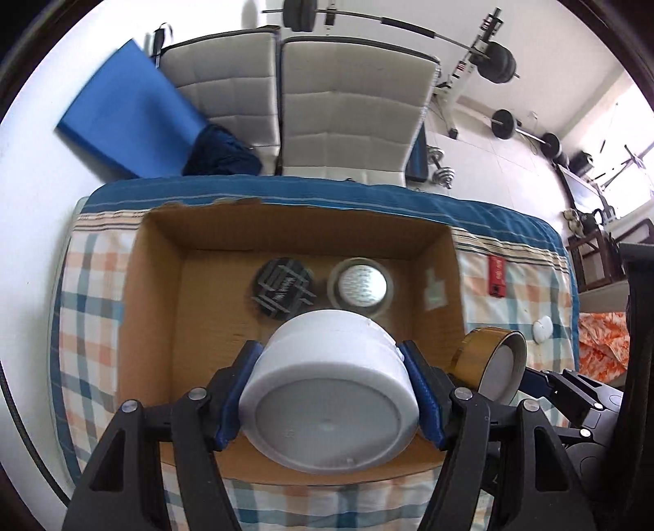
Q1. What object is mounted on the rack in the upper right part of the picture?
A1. It is a barbell fitted with black weight plates.

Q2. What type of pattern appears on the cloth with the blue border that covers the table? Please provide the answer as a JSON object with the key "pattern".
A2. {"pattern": "checked"}

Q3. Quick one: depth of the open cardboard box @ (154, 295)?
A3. Looks like 9.3 inches.

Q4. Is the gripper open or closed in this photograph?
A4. Partly open, around a white object

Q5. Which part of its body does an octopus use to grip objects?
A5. An octopus grips objects with the suckers on its arms.

